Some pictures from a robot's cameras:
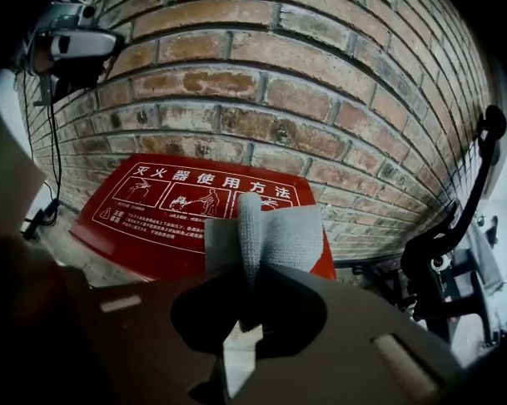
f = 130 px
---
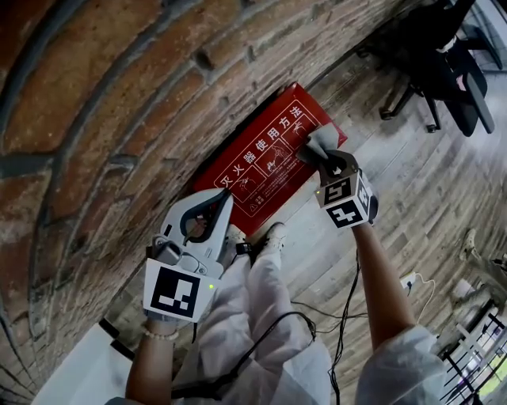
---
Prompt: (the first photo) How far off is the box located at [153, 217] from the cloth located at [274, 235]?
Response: approximately 13.6 cm

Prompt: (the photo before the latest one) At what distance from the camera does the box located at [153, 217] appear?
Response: approximately 12.4 cm

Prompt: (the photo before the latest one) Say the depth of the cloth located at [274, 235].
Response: approximately 11.0 cm

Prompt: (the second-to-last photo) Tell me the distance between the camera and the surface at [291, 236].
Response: approximately 11.1 cm

